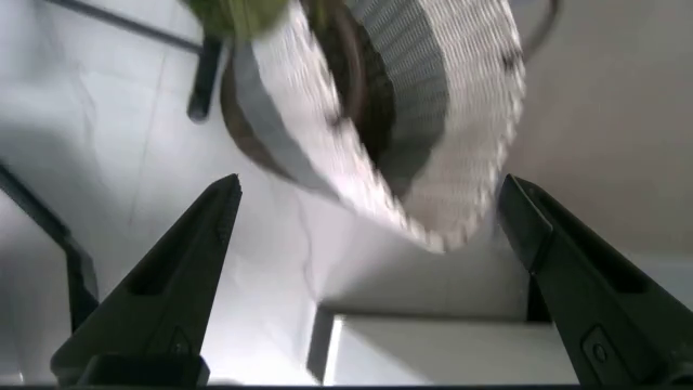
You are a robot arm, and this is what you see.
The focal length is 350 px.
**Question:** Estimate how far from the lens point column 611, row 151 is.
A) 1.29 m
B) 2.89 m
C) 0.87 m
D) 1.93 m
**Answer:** C

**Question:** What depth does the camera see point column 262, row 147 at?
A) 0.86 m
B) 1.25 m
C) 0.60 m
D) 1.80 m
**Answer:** C

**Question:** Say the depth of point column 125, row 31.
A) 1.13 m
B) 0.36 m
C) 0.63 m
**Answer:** C

